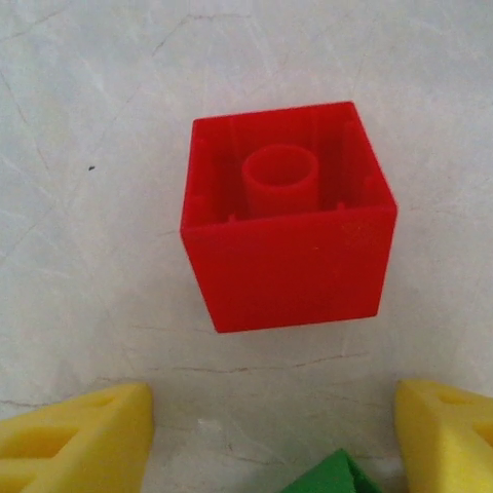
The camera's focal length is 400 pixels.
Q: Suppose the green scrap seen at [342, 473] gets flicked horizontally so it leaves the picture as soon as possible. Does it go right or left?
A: right
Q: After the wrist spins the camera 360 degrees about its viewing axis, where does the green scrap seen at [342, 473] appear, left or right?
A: right
